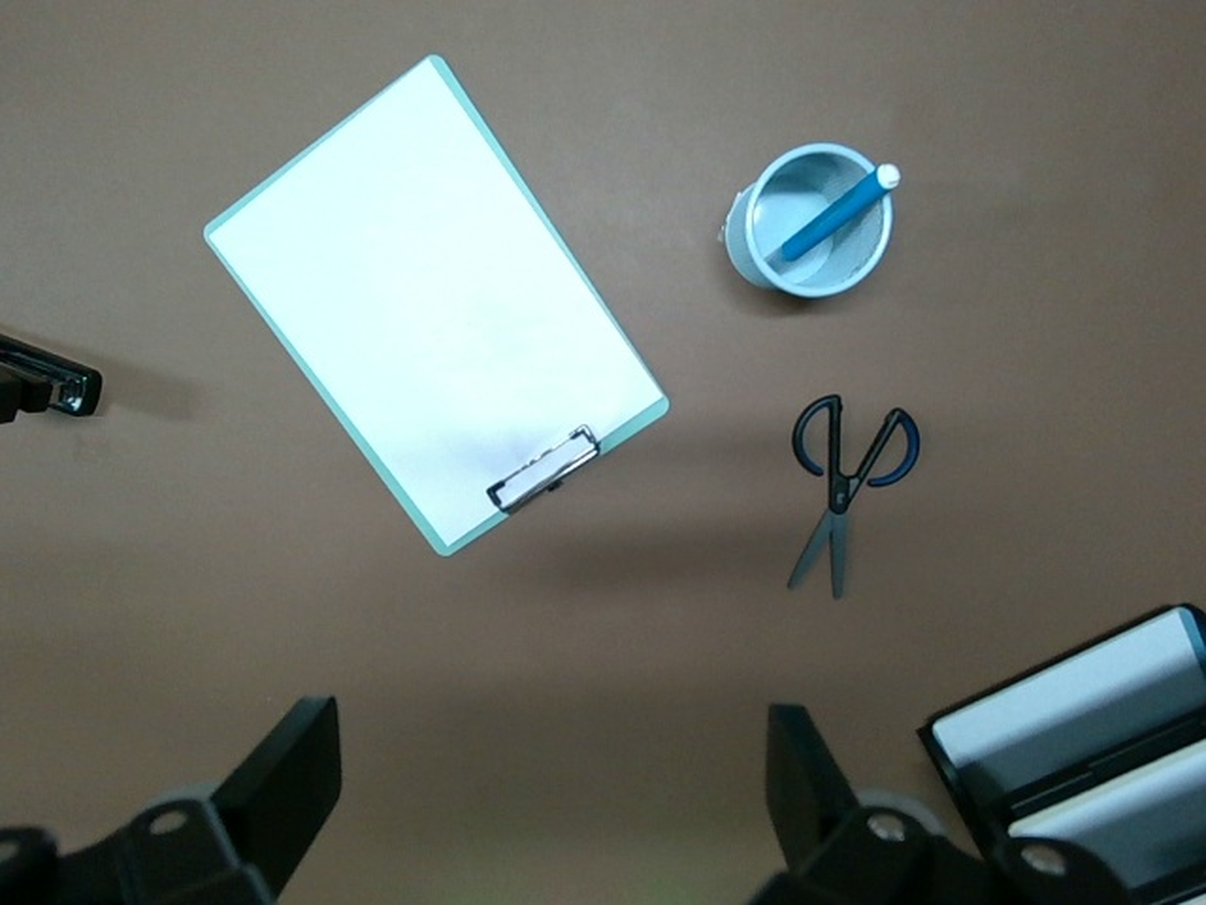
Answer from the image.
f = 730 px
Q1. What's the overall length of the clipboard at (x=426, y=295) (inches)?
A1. 12.1 inches

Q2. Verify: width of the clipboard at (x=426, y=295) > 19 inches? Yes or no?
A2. No

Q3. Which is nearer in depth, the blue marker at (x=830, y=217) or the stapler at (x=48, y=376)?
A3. The blue marker

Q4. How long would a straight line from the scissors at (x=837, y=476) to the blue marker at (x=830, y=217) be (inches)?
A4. 8.0 inches

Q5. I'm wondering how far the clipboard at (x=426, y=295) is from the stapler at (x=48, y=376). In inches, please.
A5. 11.7 inches

